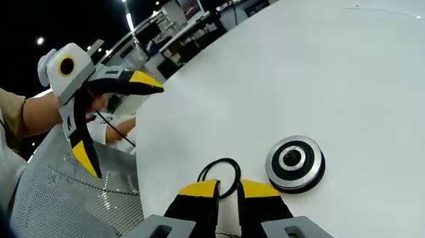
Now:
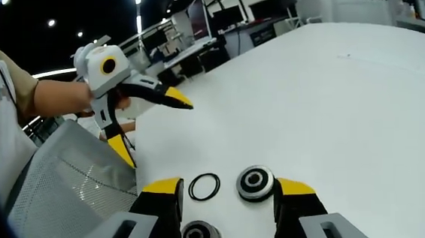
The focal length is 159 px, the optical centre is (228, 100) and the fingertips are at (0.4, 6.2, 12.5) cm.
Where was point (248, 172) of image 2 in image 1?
[281, 148]
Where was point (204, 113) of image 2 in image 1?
[202, 93]
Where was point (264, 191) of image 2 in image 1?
[311, 175]
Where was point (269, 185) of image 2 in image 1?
[317, 165]
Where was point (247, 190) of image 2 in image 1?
[283, 176]
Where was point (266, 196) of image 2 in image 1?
[314, 181]
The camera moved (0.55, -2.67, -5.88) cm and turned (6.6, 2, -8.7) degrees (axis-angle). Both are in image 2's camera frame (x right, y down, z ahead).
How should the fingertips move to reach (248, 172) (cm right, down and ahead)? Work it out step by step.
In image 1: (281, 148)
Lens distortion: small
With the camera's turn undone = (281, 148) rotated by (-6.6, -2, 8.7) degrees = (268, 176)
Shift in x = 268 - 248 = 20 px
Pixels from centre = 268 - 228 = 40 px
Depth = (focal length * move right - pixels from centre * move ahead) / shift = (159 * 0.55 - 40 * (-5.88)) / 20 = (87.45 - (-235.2)) / 20 = 322.65 / 20 = 16.1 cm
Right of the camera ~ 2.2 cm
Down from the camera ~ 7.9 cm
Offset = (right, down, depth) - fingertips = (2.2, 7.9, 16.1) - (0.4, 6.2, 12.5) = (1.8, 1.7, 3.6) cm
Between the fingers? no
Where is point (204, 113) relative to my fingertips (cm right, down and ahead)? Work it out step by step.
In image 1: (202, 93)
Lens distortion: too large to triangulate
Depth by eye ~ 36.0 cm
Right of the camera ~ -5.6 cm
Down from the camera ~ 3.0 cm
Offset = (right, down, depth) - fingertips = (-5.6, 3.0, 36.0) - (0.4, 6.2, 12.5) = (-6.0, -3.2, 23.5) cm
Between the fingers? no
